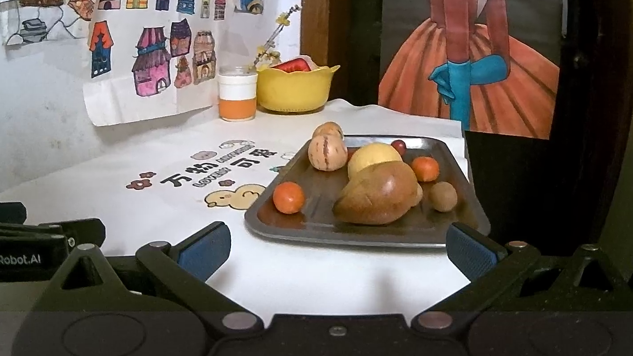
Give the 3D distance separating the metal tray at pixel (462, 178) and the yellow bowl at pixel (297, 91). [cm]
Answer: 44.6 cm
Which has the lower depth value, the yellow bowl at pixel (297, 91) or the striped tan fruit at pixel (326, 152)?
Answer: The striped tan fruit
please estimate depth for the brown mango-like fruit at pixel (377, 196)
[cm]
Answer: 26.8 cm
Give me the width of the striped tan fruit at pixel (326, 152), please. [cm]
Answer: 4.9 cm
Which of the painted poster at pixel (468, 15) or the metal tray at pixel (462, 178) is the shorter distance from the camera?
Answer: The metal tray
